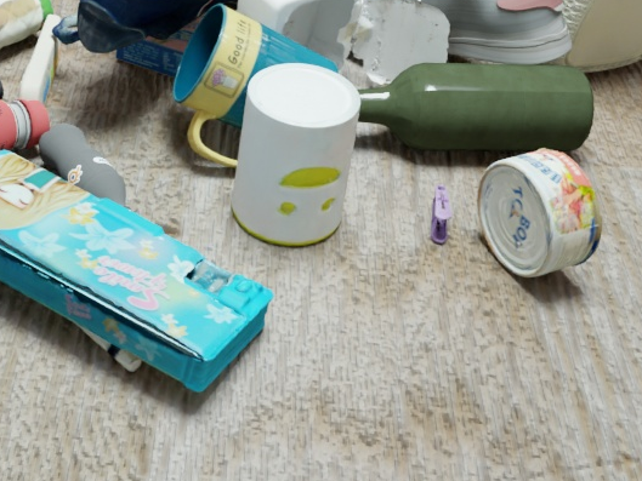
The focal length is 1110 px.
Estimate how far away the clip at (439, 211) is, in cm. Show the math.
Endpoints: (443, 186), (439, 245)
True span ≈ 4.4 cm
Span in pixels = sqrt((443 - 439)^2 + (245 - 186)^2) = 59 px
Distance = focal length * true span / span in pixels = 1110 * 4.4 / 59 = 82.8 cm
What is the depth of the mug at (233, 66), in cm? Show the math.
Endpoints: (275, 31), (206, 159)
True span ≈ 11.4 cm
Span in pixels = sqrt((275 - 206)^2 + (159 - 31)^2) = 145 px
Distance = focal length * true span / span in pixels = 1110 * 11.4 / 145 = 87.3 cm
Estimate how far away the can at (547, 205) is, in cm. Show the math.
Endpoints: (539, 149), (539, 276)
True span ≈ 9.0 cm
Span in pixels = 276 - 149 = 127 px
Distance = focal length * true span / span in pixels = 1110 * 9.0 / 127 = 78.7 cm
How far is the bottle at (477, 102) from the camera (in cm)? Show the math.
Endpoints: (361, 105), (594, 109)
True span ≈ 18.9 cm
Span in pixels = sqrt((594 - 361)^2 + (109 - 105)^2) = 233 px
Distance = focal length * true span / span in pixels = 1110 * 18.9 / 233 = 90.0 cm
